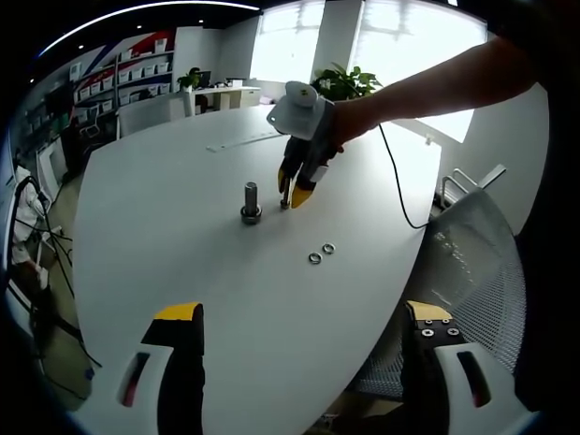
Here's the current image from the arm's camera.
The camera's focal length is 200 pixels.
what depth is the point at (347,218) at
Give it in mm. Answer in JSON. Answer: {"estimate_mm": 363}
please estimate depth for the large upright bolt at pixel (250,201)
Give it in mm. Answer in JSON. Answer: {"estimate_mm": 297}
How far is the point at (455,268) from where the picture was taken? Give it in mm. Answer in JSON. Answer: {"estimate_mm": 270}
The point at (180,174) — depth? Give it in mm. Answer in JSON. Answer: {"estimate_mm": 422}
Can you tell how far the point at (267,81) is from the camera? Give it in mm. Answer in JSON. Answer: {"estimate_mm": 3132}
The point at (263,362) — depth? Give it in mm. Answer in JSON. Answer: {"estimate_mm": 163}
